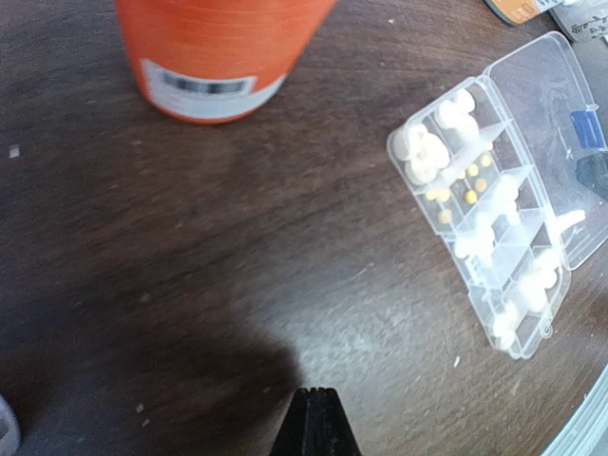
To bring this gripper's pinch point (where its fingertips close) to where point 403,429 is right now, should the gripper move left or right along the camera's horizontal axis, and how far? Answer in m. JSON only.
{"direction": "right", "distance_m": 0.039}

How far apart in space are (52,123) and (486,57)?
0.211 m

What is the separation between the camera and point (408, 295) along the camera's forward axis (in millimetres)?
121

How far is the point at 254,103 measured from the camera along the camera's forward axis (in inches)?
3.43

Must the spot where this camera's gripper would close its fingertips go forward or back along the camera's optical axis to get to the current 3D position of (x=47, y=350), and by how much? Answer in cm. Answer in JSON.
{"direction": "back", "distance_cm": 1.9}

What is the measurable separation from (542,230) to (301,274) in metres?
0.133

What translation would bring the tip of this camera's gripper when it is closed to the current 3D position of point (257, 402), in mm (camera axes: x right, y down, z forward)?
(-20, 4, 6)

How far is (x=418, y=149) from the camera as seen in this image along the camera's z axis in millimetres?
113

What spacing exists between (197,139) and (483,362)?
16.2cm

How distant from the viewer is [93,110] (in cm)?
8.1

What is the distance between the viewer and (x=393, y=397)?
119 mm

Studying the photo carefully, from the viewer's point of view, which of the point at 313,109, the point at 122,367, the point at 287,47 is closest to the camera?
the point at 287,47

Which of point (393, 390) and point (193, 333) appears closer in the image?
point (193, 333)

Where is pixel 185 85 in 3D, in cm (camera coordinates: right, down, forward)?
(-3.1, -3.7, 6.7)

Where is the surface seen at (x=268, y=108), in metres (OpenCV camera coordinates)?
(-0.015, -0.044, 0.102)

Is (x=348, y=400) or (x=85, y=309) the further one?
(x=348, y=400)

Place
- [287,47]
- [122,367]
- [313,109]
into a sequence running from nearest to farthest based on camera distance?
[287,47]
[122,367]
[313,109]

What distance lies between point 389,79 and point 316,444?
13.1cm

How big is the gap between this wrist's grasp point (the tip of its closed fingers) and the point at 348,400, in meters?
0.024

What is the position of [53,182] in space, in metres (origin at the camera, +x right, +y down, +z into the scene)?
(-0.081, -0.017, 0.076)

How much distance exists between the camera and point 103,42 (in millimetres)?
80

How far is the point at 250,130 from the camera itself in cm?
10.0

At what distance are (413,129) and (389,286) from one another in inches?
2.35

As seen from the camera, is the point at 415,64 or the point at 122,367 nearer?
the point at 122,367

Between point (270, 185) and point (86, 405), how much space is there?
0.097 m

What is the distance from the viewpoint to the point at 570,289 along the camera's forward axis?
0.178 m

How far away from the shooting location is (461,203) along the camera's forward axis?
4.96 inches
